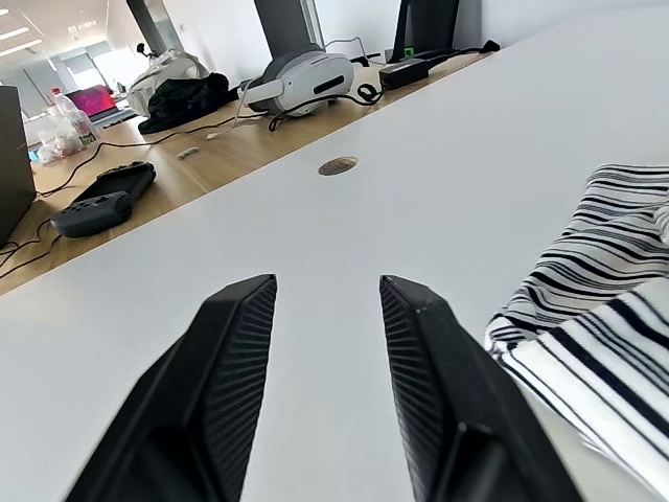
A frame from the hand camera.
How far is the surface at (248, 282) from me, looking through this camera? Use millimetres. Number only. 88
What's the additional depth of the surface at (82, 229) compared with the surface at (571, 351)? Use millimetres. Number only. 281
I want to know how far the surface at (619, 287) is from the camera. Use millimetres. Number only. 150
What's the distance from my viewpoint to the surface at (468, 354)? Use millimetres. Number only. 61
